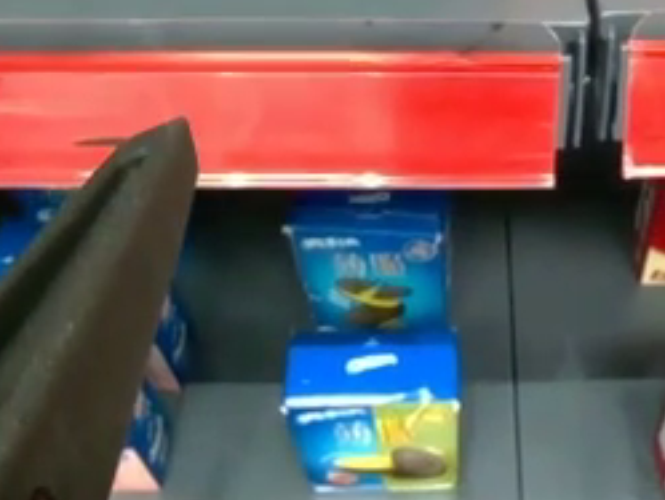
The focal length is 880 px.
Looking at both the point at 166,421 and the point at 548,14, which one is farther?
the point at 166,421

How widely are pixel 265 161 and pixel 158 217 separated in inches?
5.86

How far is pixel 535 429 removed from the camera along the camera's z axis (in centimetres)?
58.3

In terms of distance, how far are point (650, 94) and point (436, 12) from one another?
0.212 feet

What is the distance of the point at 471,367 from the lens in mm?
613

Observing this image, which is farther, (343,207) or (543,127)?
(343,207)

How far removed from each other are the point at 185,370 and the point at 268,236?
11.6 centimetres

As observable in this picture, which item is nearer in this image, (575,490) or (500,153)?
(500,153)

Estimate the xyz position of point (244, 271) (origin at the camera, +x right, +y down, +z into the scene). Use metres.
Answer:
(-0.062, 0.015, 0.666)

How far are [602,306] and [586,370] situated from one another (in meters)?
0.051

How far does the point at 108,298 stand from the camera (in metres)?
0.098

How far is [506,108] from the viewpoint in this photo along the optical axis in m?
0.242

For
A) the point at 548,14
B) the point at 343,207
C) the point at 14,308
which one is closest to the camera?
the point at 14,308

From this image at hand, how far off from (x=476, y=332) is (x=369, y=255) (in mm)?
124

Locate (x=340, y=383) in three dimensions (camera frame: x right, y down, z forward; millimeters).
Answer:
(5, 71, 485)

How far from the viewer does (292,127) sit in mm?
253

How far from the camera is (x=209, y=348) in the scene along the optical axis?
25.13 inches

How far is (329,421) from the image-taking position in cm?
49.8

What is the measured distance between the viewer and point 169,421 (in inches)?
23.73

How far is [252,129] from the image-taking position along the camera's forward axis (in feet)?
0.838

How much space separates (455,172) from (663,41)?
6.9cm

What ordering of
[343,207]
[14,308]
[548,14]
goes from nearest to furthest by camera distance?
[14,308], [548,14], [343,207]

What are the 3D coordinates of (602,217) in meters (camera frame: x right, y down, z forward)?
(0.207, -0.024, 0.659)
